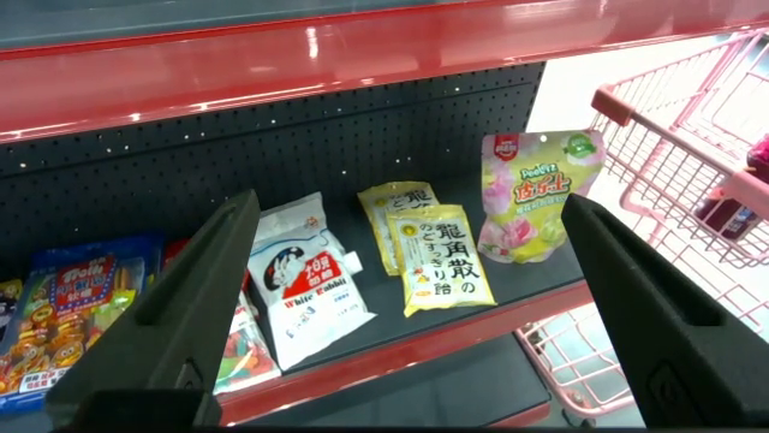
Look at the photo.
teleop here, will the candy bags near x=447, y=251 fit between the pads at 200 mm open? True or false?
True.
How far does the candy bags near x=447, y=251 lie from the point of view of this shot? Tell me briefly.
Maybe 603 mm.
